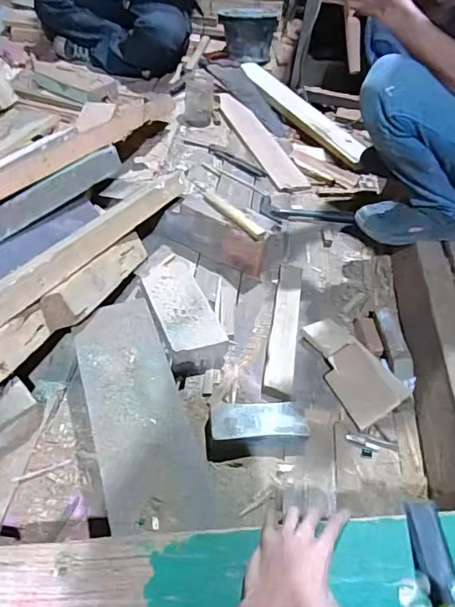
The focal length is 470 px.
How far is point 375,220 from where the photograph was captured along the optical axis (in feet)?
3.576

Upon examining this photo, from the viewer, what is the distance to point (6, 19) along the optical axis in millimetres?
2236

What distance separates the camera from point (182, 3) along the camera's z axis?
81.89 inches

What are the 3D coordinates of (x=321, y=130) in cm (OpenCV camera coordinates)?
(34.3, -63.3, 170.6)

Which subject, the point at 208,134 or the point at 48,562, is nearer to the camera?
the point at 48,562

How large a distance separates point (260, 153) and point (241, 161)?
91 millimetres

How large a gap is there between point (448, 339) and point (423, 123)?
0.393 m

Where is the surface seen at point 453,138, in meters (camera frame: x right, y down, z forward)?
(0.416, -0.304, 0.862)

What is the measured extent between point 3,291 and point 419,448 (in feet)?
2.481

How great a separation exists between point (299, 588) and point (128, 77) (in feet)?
6.746

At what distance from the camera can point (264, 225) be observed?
3.608ft

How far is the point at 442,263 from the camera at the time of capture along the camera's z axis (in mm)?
1023

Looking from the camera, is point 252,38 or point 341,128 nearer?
point 341,128

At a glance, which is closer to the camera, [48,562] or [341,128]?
[48,562]

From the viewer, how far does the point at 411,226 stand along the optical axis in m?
1.074

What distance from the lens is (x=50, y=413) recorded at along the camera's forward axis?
32.56 inches

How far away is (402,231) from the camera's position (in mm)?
1071

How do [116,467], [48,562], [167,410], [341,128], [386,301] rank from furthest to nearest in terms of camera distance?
[341,128] > [386,301] > [167,410] > [116,467] > [48,562]

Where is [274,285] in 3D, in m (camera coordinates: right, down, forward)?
(0.112, -0.043, 1.117)

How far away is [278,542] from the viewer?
0.522m

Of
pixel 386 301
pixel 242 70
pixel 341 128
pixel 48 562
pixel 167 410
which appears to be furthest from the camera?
pixel 242 70

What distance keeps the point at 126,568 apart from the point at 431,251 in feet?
2.882

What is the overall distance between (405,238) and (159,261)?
1.913ft
